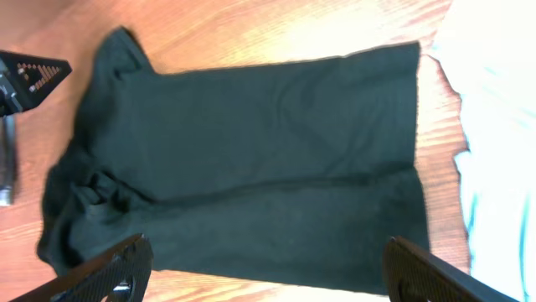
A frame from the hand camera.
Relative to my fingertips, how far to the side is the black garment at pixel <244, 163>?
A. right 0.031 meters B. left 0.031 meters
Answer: B
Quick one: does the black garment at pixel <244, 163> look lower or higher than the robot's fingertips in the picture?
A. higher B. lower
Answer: A
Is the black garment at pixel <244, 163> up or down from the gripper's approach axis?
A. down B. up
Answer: A
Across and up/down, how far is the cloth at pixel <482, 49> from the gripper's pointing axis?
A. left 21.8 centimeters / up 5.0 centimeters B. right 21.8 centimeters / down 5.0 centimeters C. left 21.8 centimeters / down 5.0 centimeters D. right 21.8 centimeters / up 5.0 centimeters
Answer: D
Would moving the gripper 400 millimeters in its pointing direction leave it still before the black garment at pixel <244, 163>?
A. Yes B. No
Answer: B
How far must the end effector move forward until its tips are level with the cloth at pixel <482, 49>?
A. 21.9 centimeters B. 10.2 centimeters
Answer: A
